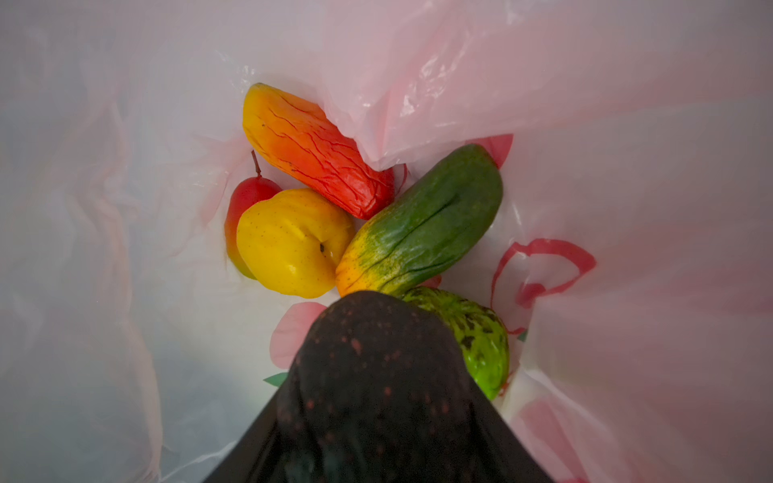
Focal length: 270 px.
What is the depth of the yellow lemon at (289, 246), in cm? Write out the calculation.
Physical size ≈ 6.7 cm
Edges: (273, 290), (311, 189)
Size in the image = √((311 - 273)² + (290 - 189)²) = 108 px
Depth = focal length · physical size / size in the image = 270 · 6.7 / 108 = 16.8 cm
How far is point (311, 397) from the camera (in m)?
0.063
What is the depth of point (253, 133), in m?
0.180
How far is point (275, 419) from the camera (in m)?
0.066
